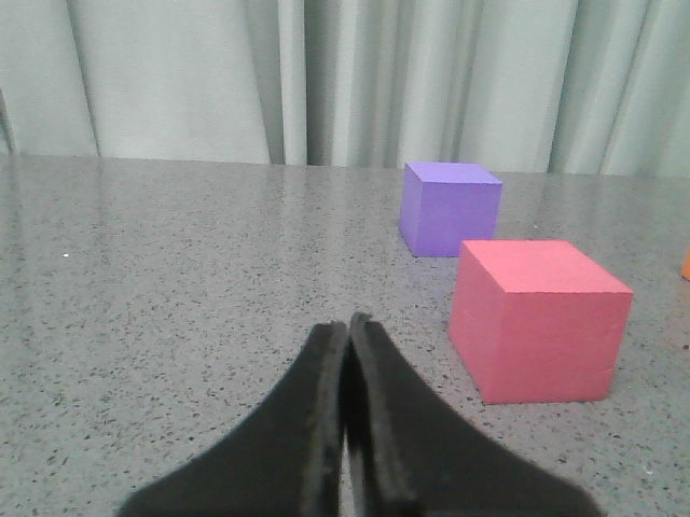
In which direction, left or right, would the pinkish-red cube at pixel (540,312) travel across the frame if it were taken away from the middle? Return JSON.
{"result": "right"}
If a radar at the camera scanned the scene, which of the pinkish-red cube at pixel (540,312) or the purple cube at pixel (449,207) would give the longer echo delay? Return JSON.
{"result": "the purple cube"}
